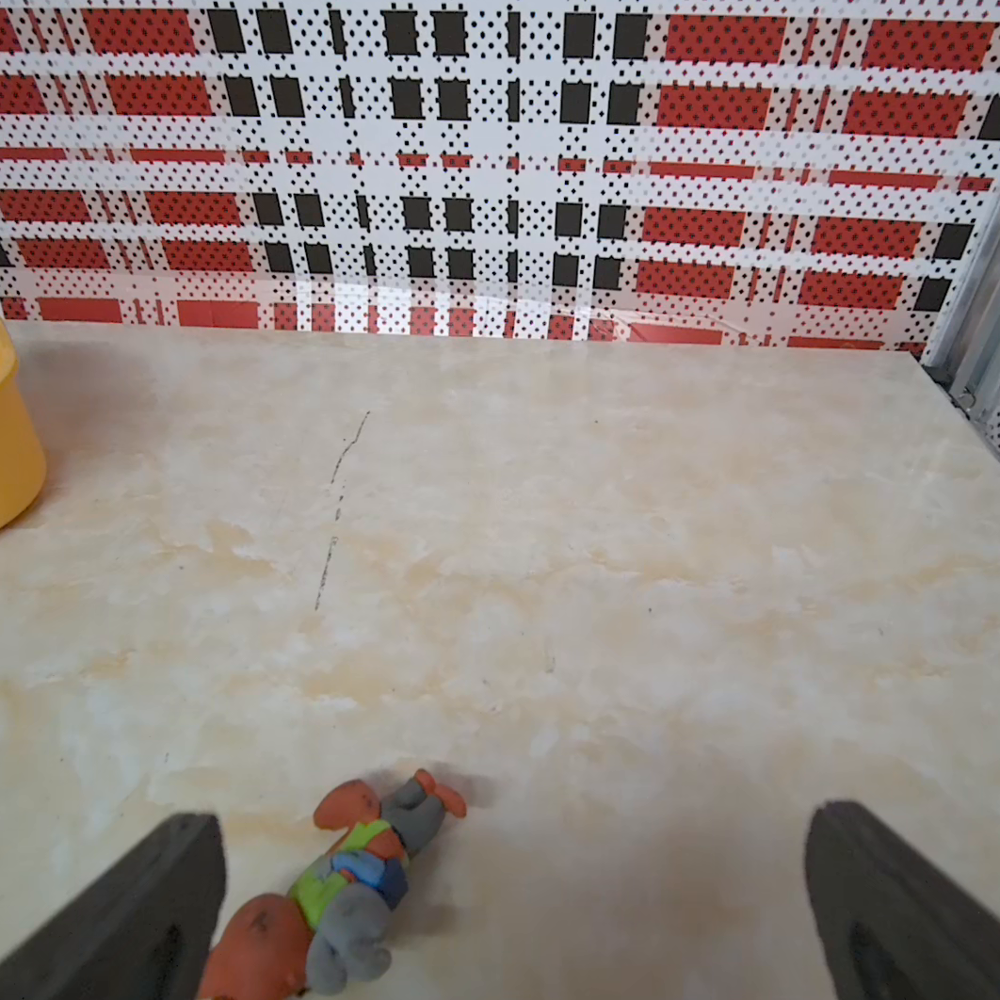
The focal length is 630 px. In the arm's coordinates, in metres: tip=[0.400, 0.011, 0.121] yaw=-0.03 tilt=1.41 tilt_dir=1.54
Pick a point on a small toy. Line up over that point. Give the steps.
Small toy: pixel (303, 940)
Going straight down, the gripper lands: below the picture
Gap right in the picture ≈ -0.054 m
Gap up in the picture ≈ 0.023 m
Picture right, in the arm's axes = (cos(yaw), sin(yaw)) = (cos(-0.03), sin(-0.03)) = (1.000, -0.030)
Picture up, in the arm's axes = (-sin(yaw), cos(yaw)) = (0.030, 1.000)
Move = gap right × picture right + gap up × picture up = -0.054 × (1.000, -0.030) + 0.023 × (0.030, 1.000) = (-0.053, 0.025) m
Goal = tip + move = (0.400, 0.011) + (-0.053, 0.025) = (0.347, 0.036) m
Distance to move = √((-0.053)² + 0.025²) = 0.059 m
Lined up to begin with (within 0.02 m)? 0.059 ≥ 0.02, so no
